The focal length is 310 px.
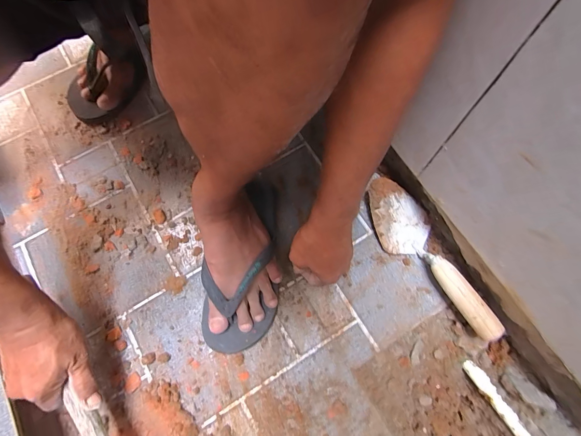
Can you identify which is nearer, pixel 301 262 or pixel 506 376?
pixel 301 262

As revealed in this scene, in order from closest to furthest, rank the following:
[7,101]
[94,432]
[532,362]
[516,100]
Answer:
[516,100], [94,432], [532,362], [7,101]

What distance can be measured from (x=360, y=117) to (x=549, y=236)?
208 millimetres

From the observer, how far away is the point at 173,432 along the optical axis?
430 millimetres

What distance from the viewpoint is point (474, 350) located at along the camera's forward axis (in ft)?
1.543

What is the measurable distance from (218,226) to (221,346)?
17.1 centimetres

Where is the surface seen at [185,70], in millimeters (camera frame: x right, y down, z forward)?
(-65, -91, 189)

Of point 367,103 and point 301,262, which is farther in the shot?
point 301,262

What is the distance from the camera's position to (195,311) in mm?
485

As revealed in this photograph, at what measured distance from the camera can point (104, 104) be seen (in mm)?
565

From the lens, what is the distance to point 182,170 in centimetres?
55.0

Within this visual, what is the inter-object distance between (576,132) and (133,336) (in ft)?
1.854

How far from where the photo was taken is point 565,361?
0.352 m

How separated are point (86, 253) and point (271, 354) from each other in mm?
344

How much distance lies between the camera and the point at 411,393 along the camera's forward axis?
1.659ft

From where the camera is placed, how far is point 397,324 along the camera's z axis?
471 millimetres

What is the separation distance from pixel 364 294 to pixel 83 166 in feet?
1.775

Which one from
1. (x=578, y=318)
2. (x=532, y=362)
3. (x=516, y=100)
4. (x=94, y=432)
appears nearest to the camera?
(x=516, y=100)

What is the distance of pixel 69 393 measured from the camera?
14.73 inches

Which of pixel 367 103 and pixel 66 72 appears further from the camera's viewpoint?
pixel 66 72

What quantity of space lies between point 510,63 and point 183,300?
1.611 ft

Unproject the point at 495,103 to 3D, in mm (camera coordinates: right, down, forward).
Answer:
(177, -99, 266)

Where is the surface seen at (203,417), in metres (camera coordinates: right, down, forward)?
(-0.124, 0.285, 0.438)
